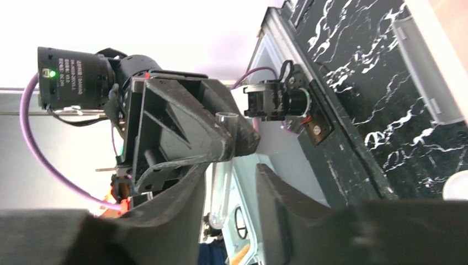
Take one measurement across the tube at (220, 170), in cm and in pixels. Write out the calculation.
True size ≈ 1.1 cm
Edge pixels: (212, 170), (231, 171)
Size in the image = √((231 − 212)² + (171 − 170)²) = 19 px
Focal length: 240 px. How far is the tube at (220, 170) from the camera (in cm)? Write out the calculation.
Distance from the camera = focal length × true size ÷ size in the image = 240 × 1.1 ÷ 19 = 13.9 cm
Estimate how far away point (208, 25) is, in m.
0.680
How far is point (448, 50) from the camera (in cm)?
16.8
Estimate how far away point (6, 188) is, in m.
2.421
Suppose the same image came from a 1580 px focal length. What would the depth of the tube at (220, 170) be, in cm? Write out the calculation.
Distance from the camera = focal length × true size ÷ size in the image = 1580 × 1.1 ÷ 19 = 91.5 cm
